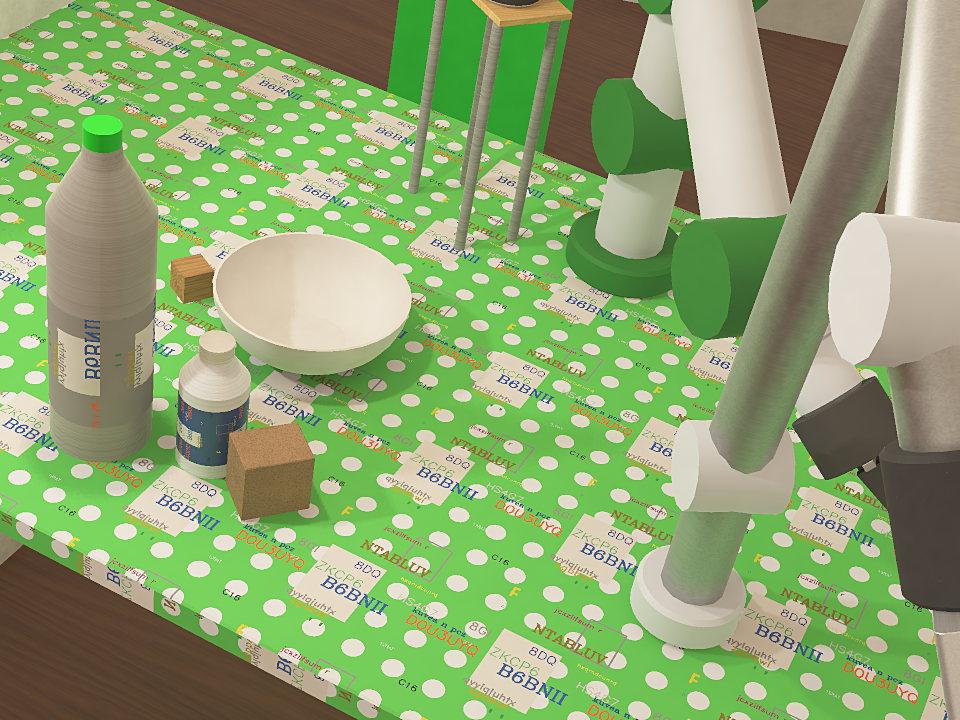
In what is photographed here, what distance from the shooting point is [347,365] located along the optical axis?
1.452m

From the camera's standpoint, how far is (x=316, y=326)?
1549 millimetres

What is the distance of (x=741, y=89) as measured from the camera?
4.448 ft

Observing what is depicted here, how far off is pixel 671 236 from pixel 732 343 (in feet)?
0.495

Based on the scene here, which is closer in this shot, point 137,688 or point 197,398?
point 197,398

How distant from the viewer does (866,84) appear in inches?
38.16

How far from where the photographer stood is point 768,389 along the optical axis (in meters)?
1.137

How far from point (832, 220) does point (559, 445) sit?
496 mm

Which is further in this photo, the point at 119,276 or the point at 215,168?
the point at 215,168

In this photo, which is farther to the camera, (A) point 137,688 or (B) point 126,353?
(A) point 137,688

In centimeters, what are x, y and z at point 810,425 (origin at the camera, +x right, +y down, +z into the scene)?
(26.5, 5.2, 126.0)

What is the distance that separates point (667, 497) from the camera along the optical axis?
4.718 feet

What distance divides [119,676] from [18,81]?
2.943 ft

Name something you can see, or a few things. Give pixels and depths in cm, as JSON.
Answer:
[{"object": "box", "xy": [269, 471], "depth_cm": 130.7}]

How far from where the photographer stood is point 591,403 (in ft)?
5.011

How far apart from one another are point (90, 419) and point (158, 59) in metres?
0.722

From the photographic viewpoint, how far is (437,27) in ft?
5.386

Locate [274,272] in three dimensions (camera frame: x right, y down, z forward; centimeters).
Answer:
(-20.4, -8.7, 156.4)
